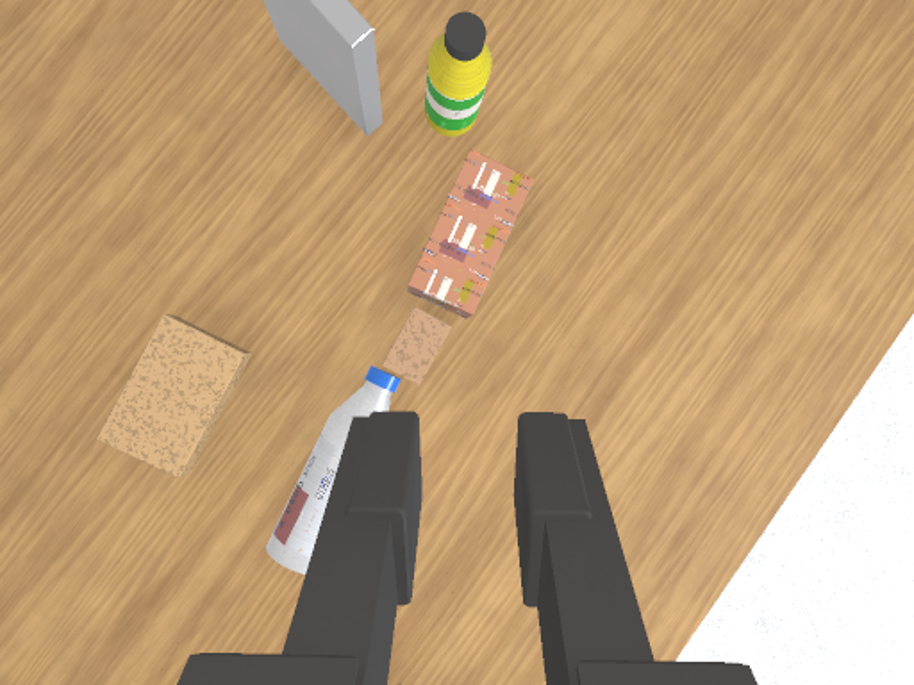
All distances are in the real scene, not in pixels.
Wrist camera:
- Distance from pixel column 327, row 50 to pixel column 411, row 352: 9.4 inches
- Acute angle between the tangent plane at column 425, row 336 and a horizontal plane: 0°
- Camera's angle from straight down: 5°
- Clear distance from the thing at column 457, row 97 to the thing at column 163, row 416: 10.8 inches
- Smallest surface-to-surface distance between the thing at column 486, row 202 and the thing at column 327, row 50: 3.5 inches
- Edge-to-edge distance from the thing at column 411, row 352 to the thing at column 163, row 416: 4.9 inches
